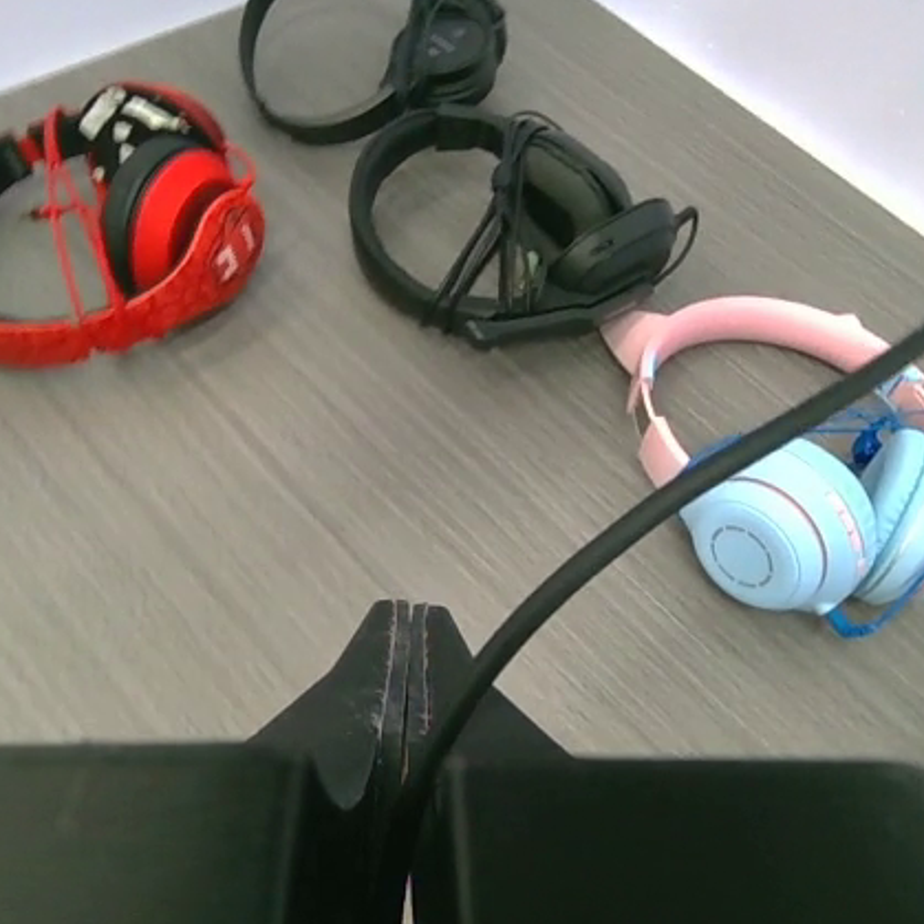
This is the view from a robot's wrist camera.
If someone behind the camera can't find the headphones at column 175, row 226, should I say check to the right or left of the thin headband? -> left
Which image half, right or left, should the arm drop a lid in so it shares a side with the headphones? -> left
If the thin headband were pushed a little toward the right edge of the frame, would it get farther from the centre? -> yes
